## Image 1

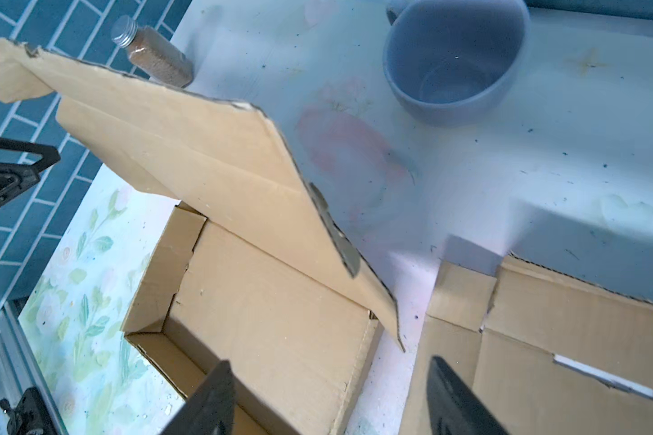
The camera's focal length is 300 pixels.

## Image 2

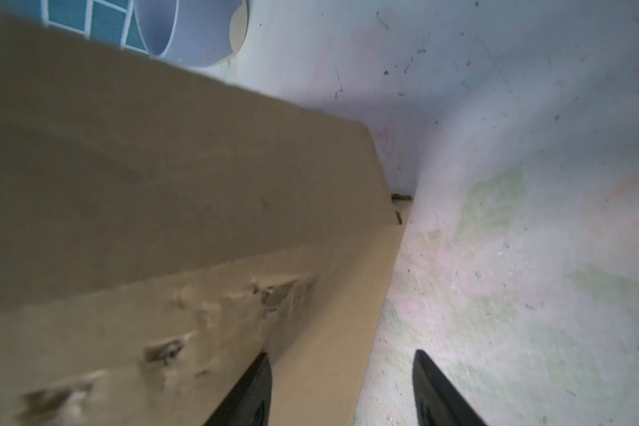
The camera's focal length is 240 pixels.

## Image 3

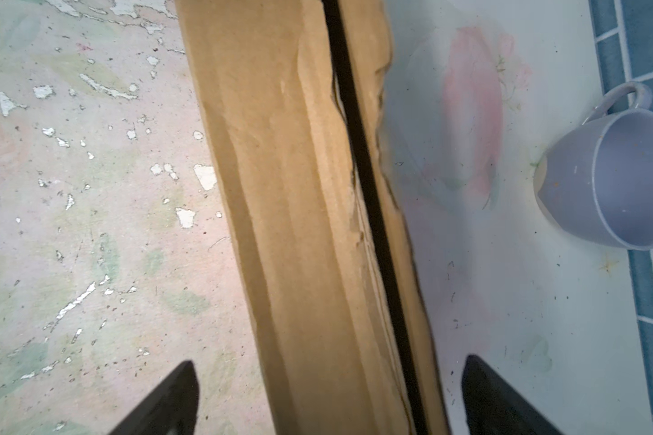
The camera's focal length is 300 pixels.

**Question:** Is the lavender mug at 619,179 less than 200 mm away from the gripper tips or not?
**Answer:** No.

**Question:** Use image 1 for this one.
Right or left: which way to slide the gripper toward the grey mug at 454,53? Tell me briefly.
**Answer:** Pretty sure it's right.

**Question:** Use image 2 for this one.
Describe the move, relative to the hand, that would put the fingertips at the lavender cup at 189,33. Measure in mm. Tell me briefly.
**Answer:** 134 mm to the left, 135 mm up and 215 mm forward from the fingertips.

